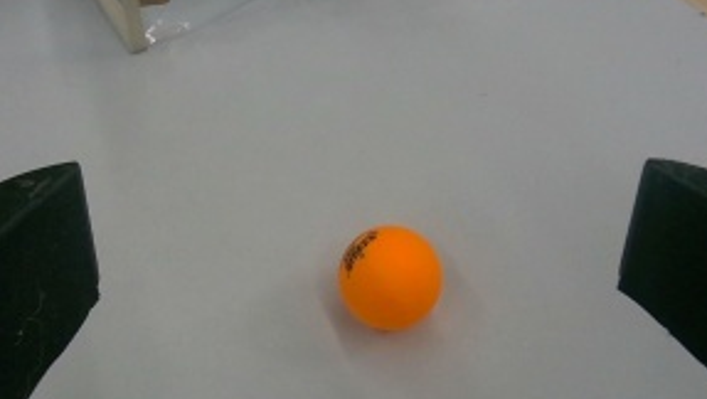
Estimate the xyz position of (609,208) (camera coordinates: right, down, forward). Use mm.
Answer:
(120, 4, 260)

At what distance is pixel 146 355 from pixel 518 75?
0.24 metres

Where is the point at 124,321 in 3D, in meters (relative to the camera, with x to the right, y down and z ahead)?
(-0.095, 0.051, 0.217)

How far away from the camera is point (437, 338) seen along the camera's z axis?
21.9 centimetres

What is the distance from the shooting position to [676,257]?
0.08 metres

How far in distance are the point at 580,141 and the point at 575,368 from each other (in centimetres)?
12.3

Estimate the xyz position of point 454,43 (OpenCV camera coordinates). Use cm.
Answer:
(6.1, -9.5, 32.9)

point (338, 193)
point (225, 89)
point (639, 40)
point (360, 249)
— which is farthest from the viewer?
point (639, 40)

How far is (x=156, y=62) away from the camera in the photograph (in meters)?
0.31

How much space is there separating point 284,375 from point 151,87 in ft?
0.60

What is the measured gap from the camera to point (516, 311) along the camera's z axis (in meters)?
0.23

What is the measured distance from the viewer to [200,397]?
201mm

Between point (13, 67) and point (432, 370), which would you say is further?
point (13, 67)

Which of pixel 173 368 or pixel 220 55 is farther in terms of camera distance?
pixel 220 55

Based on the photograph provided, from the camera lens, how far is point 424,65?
316mm

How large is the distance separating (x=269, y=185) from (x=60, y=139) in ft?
0.39

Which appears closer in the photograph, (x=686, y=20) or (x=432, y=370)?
(x=432, y=370)

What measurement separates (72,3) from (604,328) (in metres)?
0.36

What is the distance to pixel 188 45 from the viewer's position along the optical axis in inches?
12.64

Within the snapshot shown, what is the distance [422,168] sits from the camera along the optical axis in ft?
0.89

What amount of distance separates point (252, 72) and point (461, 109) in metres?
0.12

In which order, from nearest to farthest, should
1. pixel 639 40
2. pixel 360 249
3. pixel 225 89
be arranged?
pixel 360 249 < pixel 225 89 < pixel 639 40

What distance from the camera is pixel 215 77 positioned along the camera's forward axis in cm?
30.5
